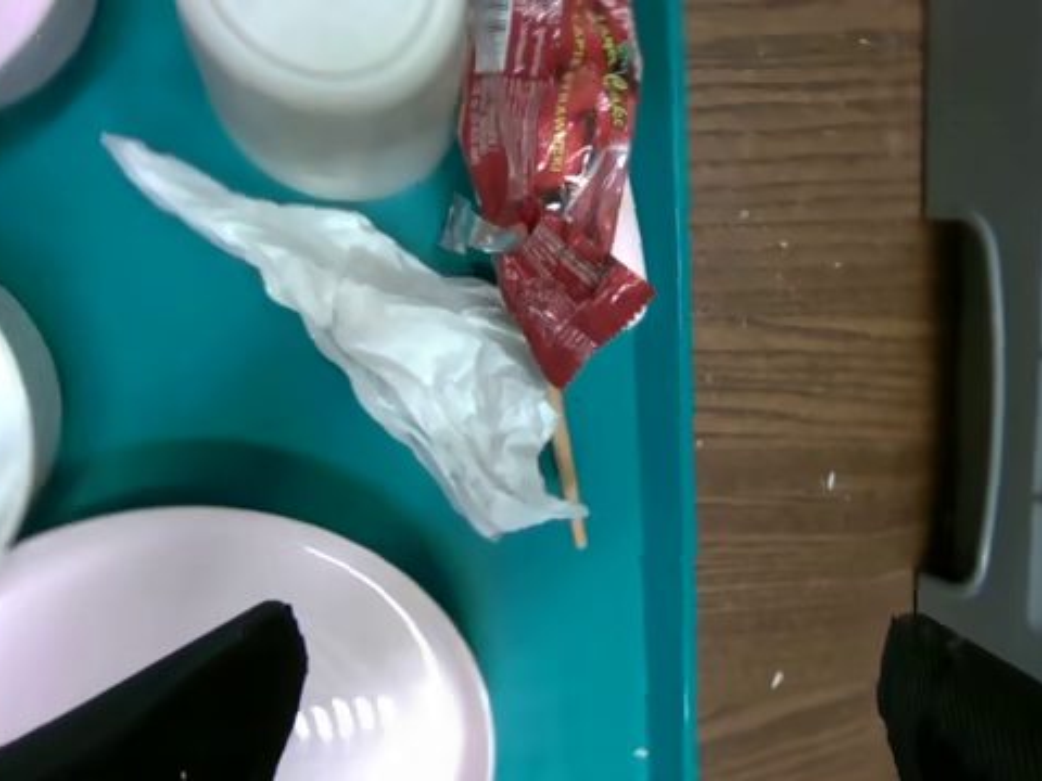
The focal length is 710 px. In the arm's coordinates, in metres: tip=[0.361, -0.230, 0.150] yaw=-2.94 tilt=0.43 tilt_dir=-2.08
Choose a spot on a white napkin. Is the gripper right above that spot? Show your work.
White napkin: pixel (415, 333)
Where the gripper would land: (473, 444)
Gap right in the image: about -0.016 m
Gap up in the image: about 0.035 m
Image right, in the arm's axes = (cos(yaw), sin(yaw)) = (cos(-2.94), sin(-2.94)) = (-0.980, -0.200)
Image up, in the arm's axes = (-sin(yaw), cos(yaw)) = (0.200, -0.980)
Move = gap right * image right + gap up * image up = -0.016 * (-0.980, -0.200) + 0.035 * (0.200, -0.980) = (0.023, -0.031) m
Target = tip + move = (0.361, -0.230) + (0.023, -0.031) = (0.384, -0.261) m
Length of the move = sqrt(0.023^2 + (-0.031)^2) = 0.039 m
Lined up (within 0.02 m)? 0.039 >= 0.02, so no
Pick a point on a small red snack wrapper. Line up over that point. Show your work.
Small red snack wrapper: pixel (556, 63)
Where the gripper would land: (473, 444)
Gap right in the image: about 0.024 m
Gap up in the image: about 0.112 m
Image right, in the arm's axes = (cos(yaw), sin(yaw)) = (cos(-2.94), sin(-2.94)) = (-0.980, -0.200)
Image up, in the arm's axes = (-sin(yaw), cos(yaw)) = (0.200, -0.980)
Move = gap right * image right + gap up * image up = 0.024 * (-0.980, -0.200) + 0.112 * (0.200, -0.980) = (-0.001, -0.115) m
Target = tip + move = (0.361, -0.230) + (-0.001, -0.115) = (0.360, -0.345) m
Length of the move = sqrt((-0.001)^2 + (-0.115)^2) = 0.115 m
Lined up already (within 0.02 m)? 0.115 >= 0.02, so no
